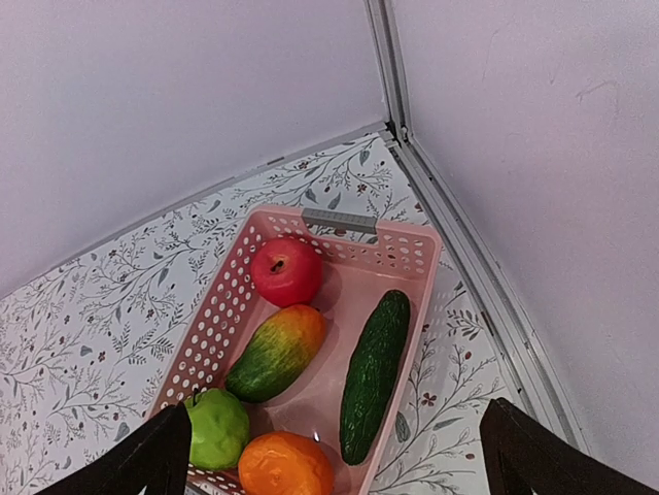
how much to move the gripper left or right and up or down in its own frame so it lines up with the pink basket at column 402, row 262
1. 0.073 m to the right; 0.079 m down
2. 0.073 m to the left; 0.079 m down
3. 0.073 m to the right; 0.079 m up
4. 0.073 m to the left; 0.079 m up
1.

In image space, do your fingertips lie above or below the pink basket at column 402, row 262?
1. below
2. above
1.

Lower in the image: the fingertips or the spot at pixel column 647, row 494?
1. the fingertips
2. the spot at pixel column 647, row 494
2.

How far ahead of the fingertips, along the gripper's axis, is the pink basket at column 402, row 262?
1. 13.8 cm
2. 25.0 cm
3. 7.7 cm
2.

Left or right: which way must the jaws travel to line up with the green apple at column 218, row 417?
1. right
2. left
2.

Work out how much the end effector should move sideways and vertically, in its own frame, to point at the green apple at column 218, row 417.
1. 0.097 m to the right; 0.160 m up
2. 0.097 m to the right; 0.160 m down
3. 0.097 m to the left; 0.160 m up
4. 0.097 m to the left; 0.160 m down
4.

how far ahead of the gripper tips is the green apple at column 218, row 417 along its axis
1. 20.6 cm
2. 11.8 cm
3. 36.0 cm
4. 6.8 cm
2.

